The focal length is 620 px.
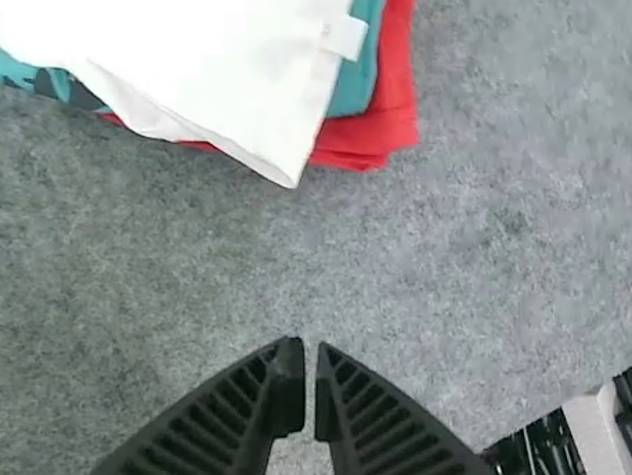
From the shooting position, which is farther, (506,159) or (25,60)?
(506,159)

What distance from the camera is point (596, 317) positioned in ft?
1.091

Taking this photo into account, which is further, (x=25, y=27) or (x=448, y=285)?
(x=448, y=285)

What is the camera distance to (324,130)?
0.262 metres

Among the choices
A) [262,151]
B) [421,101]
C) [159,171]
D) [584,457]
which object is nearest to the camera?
[262,151]

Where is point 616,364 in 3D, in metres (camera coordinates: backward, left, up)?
(-0.336, -0.166, -0.070)

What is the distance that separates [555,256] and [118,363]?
223mm

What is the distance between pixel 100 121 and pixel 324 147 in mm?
94

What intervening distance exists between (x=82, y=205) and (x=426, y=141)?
160mm

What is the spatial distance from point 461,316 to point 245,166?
0.131m

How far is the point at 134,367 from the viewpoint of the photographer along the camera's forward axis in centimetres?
27.3

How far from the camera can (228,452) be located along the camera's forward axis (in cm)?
9.9

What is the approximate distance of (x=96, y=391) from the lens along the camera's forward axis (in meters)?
0.269

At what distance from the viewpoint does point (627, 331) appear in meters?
0.338

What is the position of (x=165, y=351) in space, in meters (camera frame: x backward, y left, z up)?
(-0.275, 0.066, -0.050)

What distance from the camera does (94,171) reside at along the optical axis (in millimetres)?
267

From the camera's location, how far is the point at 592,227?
1.086 ft

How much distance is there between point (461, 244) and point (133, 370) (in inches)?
6.54

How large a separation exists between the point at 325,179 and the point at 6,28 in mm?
138

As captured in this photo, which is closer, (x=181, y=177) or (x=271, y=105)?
(x=271, y=105)

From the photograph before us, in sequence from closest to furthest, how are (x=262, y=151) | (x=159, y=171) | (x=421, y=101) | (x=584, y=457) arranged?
(x=262, y=151), (x=159, y=171), (x=421, y=101), (x=584, y=457)

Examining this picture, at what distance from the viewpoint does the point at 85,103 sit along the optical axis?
0.819ft

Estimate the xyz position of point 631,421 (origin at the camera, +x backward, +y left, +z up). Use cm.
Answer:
(-105.5, -54.9, -32.0)
